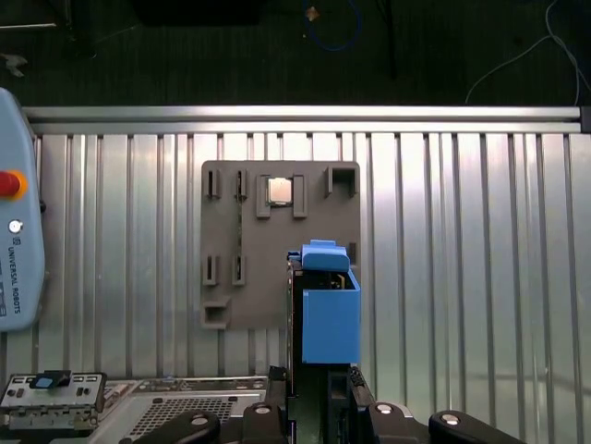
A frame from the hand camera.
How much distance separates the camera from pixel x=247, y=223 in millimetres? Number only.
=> 472
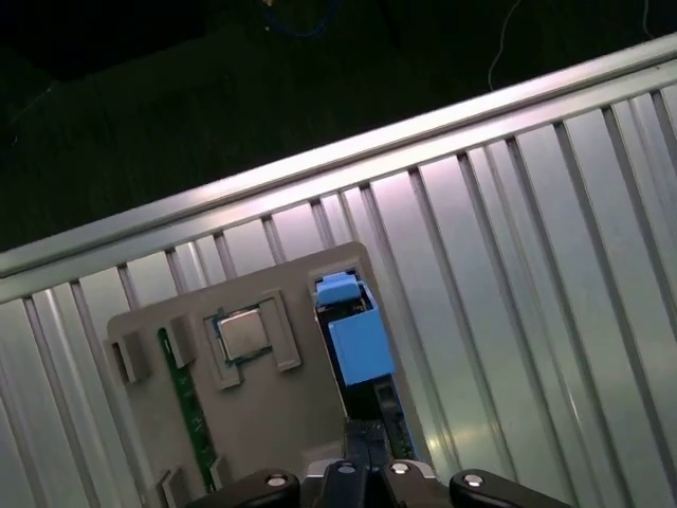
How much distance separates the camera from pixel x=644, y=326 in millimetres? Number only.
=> 322
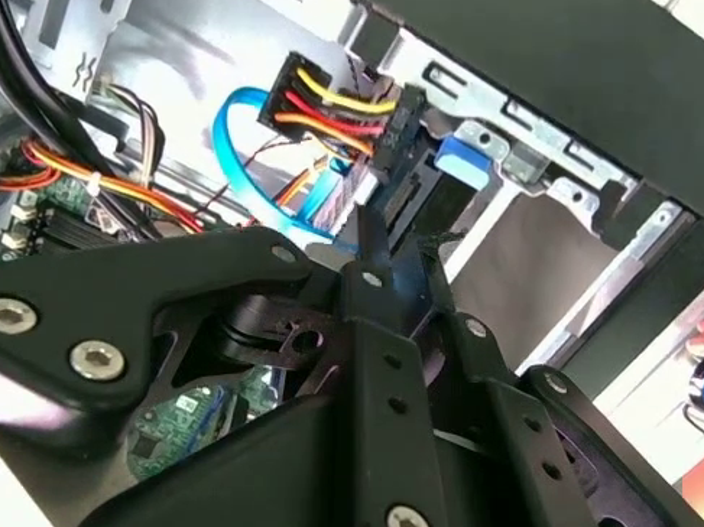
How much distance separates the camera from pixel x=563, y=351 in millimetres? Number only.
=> 192
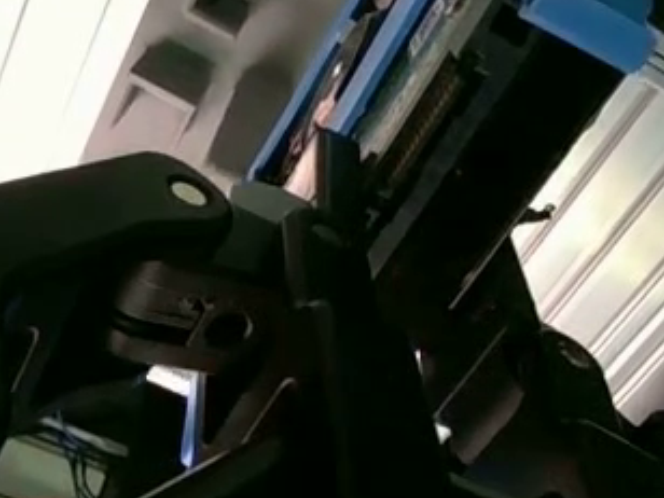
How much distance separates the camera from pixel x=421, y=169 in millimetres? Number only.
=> 137
